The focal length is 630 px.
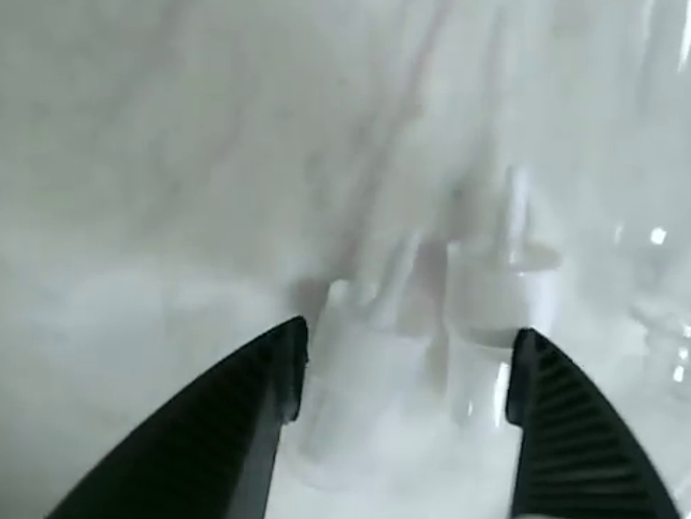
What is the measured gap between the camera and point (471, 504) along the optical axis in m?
0.16

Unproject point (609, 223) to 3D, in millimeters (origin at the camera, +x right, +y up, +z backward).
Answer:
(57, 8, -137)

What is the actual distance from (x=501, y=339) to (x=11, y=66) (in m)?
0.12

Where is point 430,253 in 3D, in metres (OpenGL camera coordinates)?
(0.019, 0.001, -0.139)

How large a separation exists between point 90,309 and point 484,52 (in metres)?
0.10

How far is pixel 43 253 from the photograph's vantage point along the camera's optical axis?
0.454 ft

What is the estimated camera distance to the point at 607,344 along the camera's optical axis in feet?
0.47

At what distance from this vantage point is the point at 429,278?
14.1 cm

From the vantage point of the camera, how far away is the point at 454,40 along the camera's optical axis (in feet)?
0.41

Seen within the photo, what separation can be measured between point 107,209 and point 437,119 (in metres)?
0.07

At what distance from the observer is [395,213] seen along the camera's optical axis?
5.35 inches

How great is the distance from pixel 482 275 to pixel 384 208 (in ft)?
0.09

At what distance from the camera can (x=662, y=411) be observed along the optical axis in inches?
5.87

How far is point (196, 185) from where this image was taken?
13.4cm

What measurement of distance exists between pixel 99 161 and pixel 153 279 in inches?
1.06

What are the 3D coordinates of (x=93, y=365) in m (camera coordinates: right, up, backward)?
(-0.057, -0.024, -0.146)

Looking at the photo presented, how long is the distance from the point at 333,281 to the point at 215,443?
1.99 inches

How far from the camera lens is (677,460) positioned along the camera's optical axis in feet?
0.50
